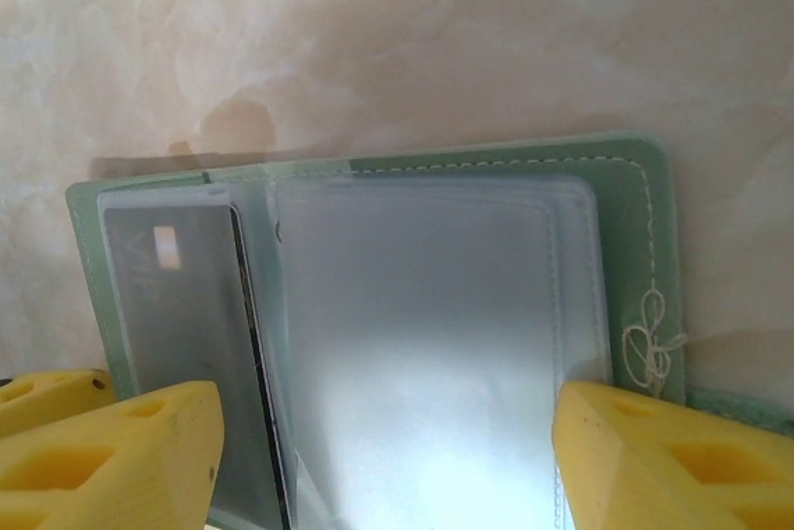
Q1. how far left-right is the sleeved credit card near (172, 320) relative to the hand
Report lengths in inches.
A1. 2.3 in to the left

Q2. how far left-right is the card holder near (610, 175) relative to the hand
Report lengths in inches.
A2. 1.4 in to the right

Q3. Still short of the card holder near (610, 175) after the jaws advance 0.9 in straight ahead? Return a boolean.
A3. false

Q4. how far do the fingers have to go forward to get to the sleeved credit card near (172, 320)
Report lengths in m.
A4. 0.048 m

